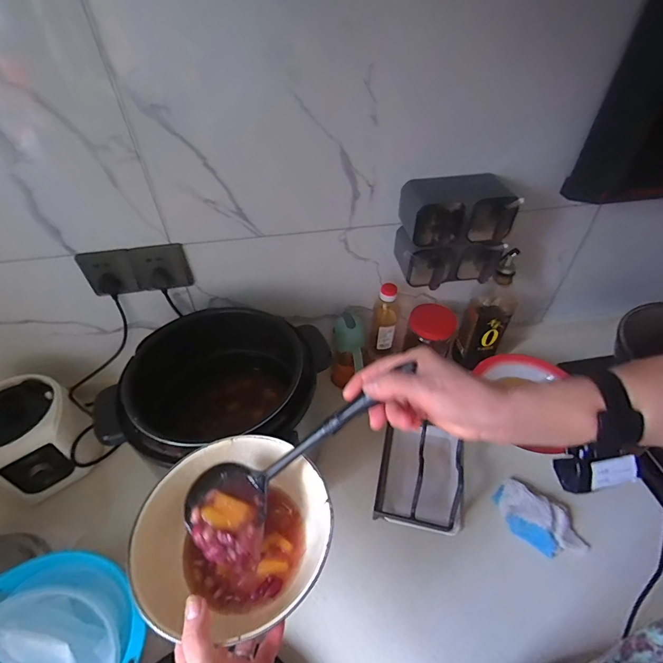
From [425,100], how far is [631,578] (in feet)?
2.872

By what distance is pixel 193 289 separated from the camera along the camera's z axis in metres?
0.734

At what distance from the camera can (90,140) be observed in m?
0.526

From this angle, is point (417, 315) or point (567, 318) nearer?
point (417, 315)

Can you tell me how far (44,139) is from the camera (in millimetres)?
520

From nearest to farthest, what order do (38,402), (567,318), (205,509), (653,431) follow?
(653,431)
(205,509)
(38,402)
(567,318)

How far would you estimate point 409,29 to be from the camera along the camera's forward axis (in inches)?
23.83

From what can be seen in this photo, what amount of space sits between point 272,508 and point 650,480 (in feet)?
2.139

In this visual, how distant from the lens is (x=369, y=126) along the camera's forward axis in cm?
58.6

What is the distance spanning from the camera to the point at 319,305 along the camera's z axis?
32.70 inches

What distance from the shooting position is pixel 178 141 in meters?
0.553

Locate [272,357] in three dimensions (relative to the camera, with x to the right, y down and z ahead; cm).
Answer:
(-11.0, 4.8, 71.1)

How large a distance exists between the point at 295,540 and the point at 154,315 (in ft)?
1.692

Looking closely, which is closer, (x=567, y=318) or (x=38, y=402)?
(x=38, y=402)

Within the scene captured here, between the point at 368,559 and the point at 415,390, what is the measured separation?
17.47 inches

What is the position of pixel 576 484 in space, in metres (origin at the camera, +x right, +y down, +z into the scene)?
(0.223, 0.139, 0.351)

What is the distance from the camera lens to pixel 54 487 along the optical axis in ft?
2.281

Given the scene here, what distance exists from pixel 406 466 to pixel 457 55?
0.689 metres

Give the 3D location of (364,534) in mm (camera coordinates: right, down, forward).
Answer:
(56, 348, 658)

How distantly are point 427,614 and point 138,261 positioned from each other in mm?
745

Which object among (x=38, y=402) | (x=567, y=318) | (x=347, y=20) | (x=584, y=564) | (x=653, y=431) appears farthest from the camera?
(x=567, y=318)

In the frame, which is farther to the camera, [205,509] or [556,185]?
[556,185]

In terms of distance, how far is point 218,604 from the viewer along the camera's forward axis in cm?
40.9
